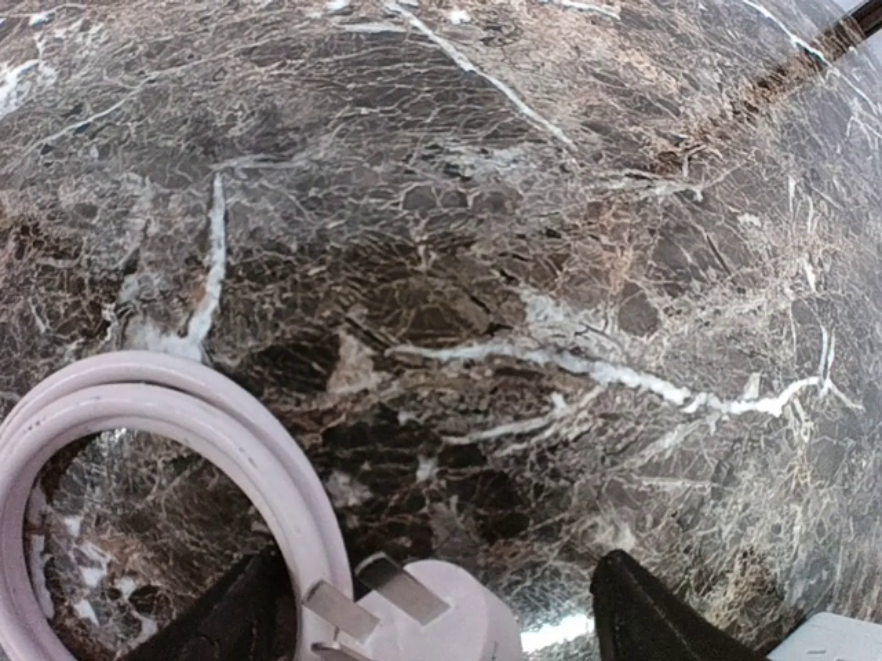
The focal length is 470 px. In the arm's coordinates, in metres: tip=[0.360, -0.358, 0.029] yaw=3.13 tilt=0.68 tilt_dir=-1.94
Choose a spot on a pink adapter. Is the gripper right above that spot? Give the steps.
Pink adapter: at (427, 612)
Spot straight below the gripper: (440, 583)
Offset right in the image ≈ -0.007 m
Offset up in the image ≈ 0.000 m
Image right, in the arm's axes = (cos(yaw), sin(yaw)) = (cos(3.13), sin(3.13)) = (-1.000, 0.012)
Image up, in the arm's axes = (-sin(yaw), cos(yaw)) = (-0.012, -1.000)
Move = offset right × image right + offset up × image up = -0.007 × (-1.000, 0.012) + 0.000 × (-0.012, -1.000) = (0.007, 0.000) m
New position = tip + move = (0.360, -0.358) + (0.007, 0.000) = (0.367, -0.358) m
Distance to move = √(0.007² + 0.000²) = 0.007 m
Lined up (within 0.02 m)? 0.007 < 0.02, so yes
